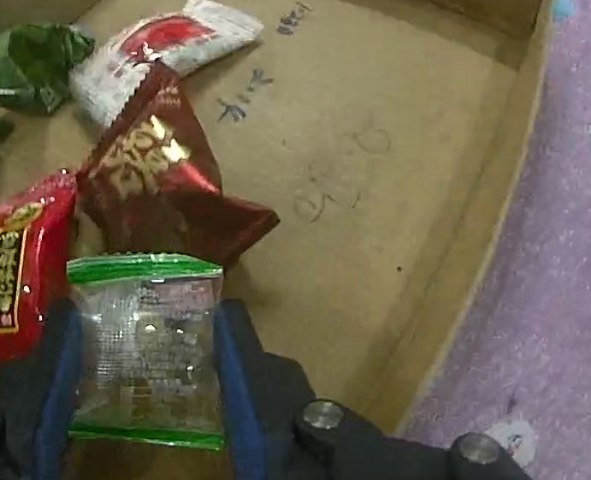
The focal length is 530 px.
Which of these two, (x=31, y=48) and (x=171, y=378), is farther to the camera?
(x=31, y=48)

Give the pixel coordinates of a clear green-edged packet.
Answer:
(146,348)

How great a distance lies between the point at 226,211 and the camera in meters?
0.13

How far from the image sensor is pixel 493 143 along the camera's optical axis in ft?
0.56

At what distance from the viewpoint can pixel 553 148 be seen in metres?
0.17

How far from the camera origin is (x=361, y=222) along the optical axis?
0.16 metres

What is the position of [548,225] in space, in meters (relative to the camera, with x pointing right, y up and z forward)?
(0.085, 0.002, 0.161)

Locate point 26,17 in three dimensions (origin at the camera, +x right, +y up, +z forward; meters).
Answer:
(-0.114, 0.097, 0.192)

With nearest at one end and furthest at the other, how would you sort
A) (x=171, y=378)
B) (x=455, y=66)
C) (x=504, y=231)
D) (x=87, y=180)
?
(x=171, y=378) < (x=87, y=180) < (x=504, y=231) < (x=455, y=66)

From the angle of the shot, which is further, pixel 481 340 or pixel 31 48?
pixel 31 48

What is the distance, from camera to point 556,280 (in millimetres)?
152

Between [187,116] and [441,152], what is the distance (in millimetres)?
85

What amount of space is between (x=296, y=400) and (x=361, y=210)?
8.2 centimetres

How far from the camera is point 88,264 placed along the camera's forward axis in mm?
128

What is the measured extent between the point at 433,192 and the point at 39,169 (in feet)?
0.45

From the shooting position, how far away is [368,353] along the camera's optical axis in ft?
0.47

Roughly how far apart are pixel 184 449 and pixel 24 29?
6.23 inches

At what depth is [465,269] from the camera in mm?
125
